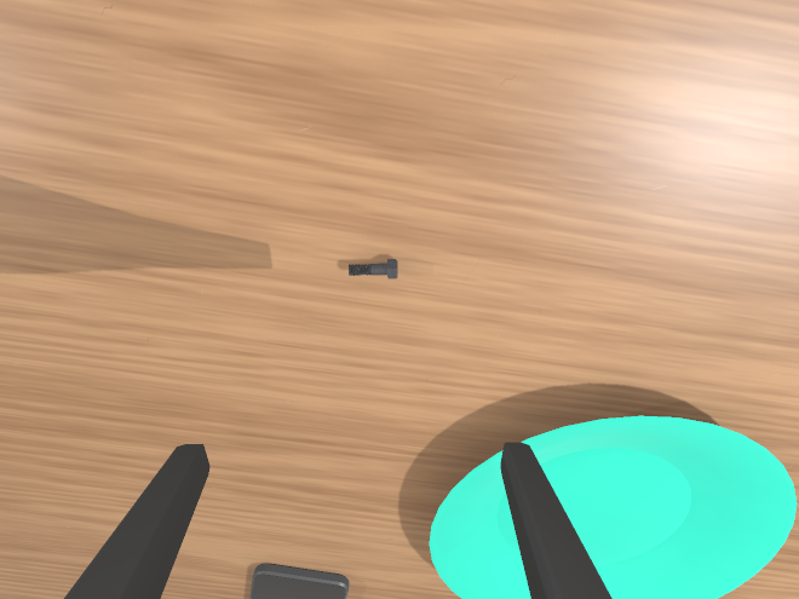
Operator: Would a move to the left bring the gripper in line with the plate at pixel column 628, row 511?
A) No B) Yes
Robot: A)
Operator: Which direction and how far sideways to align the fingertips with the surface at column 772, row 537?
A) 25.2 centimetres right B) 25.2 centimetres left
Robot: A)
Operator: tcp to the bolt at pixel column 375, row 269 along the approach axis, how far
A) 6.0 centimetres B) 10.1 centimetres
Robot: B)
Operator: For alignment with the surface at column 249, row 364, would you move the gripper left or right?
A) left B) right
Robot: A)
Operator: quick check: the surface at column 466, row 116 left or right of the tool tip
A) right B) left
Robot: A)
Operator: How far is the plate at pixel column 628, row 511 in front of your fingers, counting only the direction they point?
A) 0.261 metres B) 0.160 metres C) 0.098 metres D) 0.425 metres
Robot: C)
